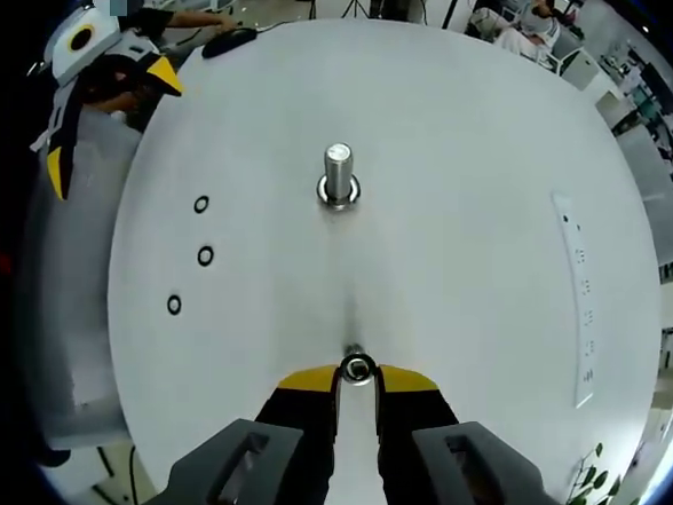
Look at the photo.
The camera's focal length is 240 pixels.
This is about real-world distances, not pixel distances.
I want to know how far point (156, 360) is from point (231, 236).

15.0 cm

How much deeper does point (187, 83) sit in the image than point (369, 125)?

4.5 cm

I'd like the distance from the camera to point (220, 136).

23.5 cm

